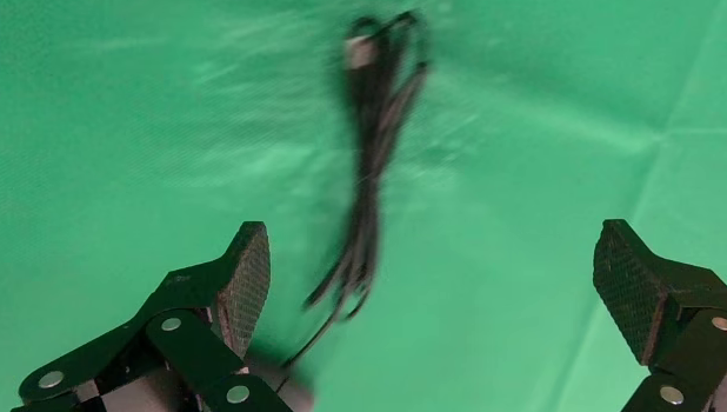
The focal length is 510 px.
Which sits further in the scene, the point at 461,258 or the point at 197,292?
the point at 461,258

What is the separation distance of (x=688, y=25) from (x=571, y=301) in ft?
0.573

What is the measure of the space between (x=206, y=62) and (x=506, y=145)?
0.521ft

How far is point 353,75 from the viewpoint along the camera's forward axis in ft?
0.838

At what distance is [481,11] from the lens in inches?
10.10

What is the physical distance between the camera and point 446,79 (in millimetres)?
263

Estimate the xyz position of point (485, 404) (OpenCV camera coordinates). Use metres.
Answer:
(0.079, 0.128, 0.325)

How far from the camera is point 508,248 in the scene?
29.6 cm

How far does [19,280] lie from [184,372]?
217 mm

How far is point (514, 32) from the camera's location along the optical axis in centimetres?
26.2

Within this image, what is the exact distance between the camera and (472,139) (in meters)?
0.275

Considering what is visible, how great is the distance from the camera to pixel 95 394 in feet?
0.297

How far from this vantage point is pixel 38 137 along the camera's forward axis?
0.796 ft

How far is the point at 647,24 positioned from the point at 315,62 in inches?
7.21

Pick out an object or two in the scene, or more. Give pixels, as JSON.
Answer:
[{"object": "mouse", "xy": [295, 400]}]

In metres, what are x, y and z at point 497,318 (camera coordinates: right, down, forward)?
(0.082, 0.069, 0.308)

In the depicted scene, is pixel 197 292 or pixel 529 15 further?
pixel 529 15

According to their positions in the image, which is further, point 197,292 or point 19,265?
point 19,265
